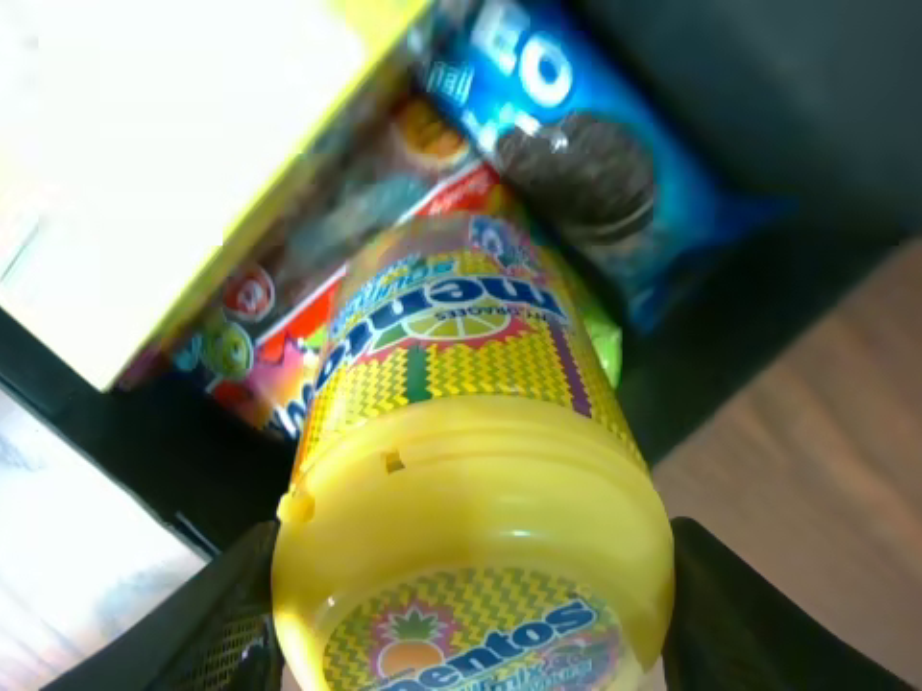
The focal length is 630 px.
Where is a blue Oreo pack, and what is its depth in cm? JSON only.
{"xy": [565, 127], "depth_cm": 17.1}
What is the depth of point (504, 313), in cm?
9.8
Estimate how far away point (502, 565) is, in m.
0.070
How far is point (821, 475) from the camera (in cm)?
23.7
